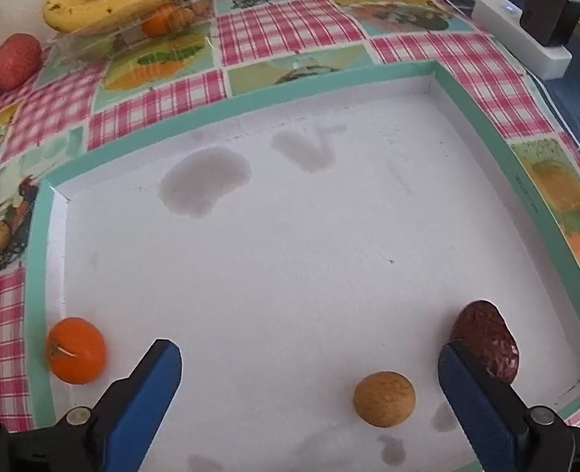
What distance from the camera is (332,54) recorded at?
25.3 cm

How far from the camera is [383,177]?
20.1cm

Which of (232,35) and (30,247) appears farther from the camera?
(232,35)

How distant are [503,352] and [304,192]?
0.448ft

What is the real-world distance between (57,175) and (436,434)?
0.278 meters

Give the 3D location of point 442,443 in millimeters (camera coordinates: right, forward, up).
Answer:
(72, 134, -99)

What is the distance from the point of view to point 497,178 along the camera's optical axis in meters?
0.186

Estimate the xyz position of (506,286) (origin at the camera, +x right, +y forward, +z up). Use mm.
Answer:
(118, 164, -27)

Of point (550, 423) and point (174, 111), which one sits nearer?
point (550, 423)

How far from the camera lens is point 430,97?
227 millimetres

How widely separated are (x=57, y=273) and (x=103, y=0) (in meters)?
0.266

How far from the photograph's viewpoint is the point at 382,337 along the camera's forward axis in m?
0.161

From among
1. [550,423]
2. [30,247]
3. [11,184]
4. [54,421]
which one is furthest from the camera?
[11,184]

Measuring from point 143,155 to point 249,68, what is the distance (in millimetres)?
109

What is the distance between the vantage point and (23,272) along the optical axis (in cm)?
20.3

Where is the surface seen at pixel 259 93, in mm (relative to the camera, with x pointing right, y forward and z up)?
(-20, 206, 90)

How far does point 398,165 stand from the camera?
20.4 centimetres

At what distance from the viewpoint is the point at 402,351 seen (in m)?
0.157

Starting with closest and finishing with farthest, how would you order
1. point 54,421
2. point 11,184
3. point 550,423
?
1. point 550,423
2. point 54,421
3. point 11,184

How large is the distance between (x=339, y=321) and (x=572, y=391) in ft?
0.457

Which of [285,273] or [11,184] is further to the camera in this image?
[11,184]

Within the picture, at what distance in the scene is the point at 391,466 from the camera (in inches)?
5.21
